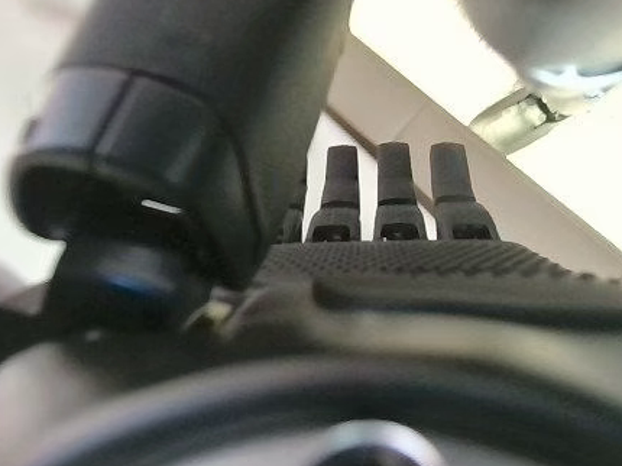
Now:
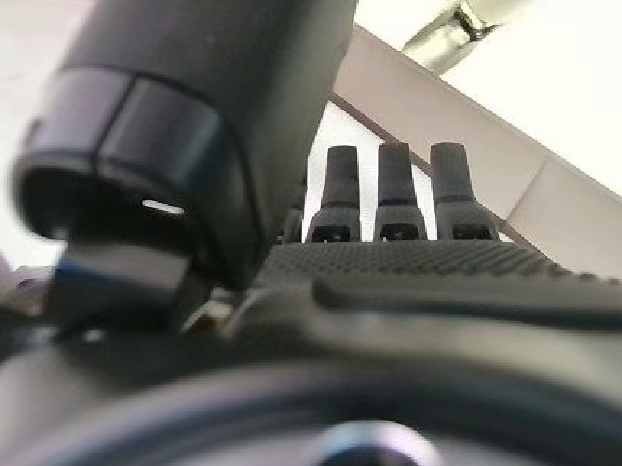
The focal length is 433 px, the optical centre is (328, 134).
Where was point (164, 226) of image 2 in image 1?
on the gripper
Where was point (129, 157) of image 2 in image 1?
on the gripper
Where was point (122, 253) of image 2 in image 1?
on the gripper
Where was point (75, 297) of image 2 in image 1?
on the gripper
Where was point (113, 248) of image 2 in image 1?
on the gripper
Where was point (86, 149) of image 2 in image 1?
on the gripper
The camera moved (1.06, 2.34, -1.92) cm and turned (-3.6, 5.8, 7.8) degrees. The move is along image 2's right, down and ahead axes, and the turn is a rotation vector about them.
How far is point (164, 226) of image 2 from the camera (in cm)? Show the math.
In image 1: it moves with the camera, so can't triangulate
Depth: about 5.5 cm
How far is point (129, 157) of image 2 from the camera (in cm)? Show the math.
In image 1: it moves with the camera, so can't triangulate
Depth: about 4.9 cm
